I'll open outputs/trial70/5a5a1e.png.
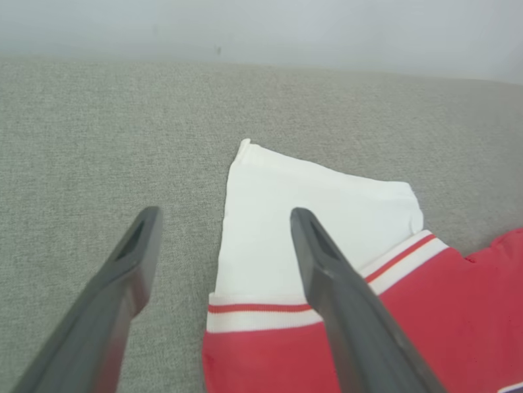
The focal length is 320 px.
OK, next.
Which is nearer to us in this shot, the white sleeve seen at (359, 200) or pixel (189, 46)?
The white sleeve seen at (359, 200)
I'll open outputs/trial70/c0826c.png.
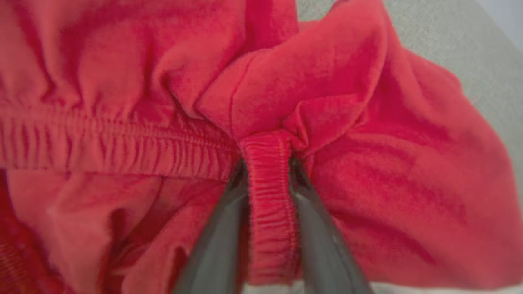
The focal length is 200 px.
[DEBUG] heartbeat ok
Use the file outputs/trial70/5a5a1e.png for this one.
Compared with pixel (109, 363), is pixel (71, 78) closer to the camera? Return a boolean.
False
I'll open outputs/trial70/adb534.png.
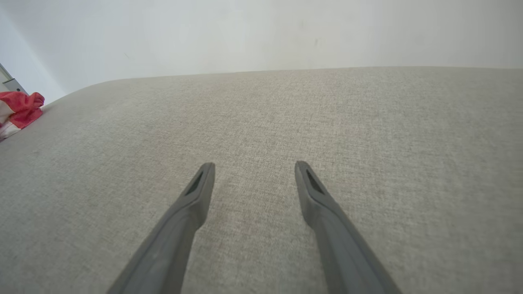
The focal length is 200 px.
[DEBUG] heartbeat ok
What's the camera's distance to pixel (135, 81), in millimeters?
315 mm
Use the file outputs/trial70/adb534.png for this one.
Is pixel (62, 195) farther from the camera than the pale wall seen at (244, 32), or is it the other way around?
The pale wall seen at (244, 32)
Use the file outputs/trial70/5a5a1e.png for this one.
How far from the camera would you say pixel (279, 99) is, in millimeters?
284 mm
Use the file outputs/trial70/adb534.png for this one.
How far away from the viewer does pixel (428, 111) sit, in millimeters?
143 mm
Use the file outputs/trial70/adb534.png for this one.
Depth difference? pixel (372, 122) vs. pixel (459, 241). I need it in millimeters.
63 mm
